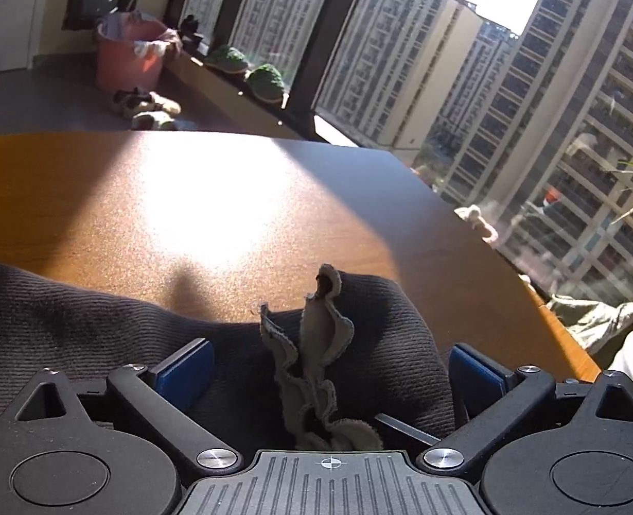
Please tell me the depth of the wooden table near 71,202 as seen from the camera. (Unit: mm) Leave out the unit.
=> 202
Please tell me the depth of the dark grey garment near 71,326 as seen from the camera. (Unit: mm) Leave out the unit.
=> 135
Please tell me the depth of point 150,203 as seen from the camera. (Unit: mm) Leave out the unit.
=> 230
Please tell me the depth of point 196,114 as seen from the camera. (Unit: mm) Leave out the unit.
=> 1599
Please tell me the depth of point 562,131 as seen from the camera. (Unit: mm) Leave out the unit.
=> 866
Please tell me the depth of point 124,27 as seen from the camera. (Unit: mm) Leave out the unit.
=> 1671
